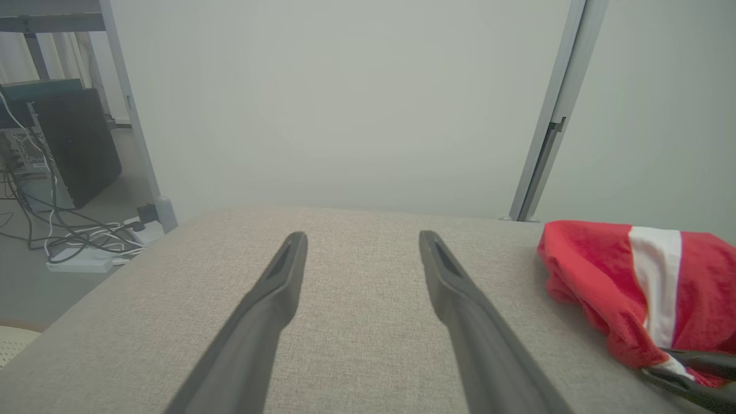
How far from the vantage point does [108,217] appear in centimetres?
118.7

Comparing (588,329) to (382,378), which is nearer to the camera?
(382,378)

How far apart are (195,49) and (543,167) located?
0.857 m

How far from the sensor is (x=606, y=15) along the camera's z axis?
0.540 m

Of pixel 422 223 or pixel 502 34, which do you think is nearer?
pixel 422 223

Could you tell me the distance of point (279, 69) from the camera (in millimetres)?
617

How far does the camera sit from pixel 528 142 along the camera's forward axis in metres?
0.670

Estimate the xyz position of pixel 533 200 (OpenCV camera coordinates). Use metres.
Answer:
(0.435, -0.053, 0.745)

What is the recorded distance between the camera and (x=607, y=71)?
585 mm

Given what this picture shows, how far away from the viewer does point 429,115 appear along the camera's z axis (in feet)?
2.138

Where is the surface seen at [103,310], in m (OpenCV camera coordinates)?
(-0.257, 0.088, 0.262)

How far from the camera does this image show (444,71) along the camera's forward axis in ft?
1.995

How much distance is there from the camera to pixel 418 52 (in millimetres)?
594

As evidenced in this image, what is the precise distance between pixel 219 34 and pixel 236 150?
253 mm

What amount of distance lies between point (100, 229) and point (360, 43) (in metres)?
1.150

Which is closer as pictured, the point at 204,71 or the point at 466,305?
the point at 466,305

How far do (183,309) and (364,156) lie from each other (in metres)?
0.530

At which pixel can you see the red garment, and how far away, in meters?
(598, 276), 0.239 meters
